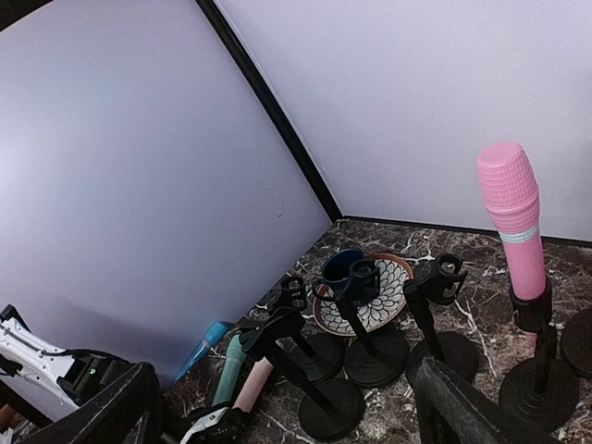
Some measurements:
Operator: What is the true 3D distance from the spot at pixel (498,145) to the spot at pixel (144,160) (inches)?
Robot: 26.8in
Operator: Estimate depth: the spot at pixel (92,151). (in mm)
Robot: 597mm
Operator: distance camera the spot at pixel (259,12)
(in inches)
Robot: 24.5in
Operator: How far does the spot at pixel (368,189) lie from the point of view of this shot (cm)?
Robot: 79.5cm
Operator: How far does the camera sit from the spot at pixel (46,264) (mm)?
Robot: 553mm
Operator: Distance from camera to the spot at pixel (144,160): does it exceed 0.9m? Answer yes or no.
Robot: no
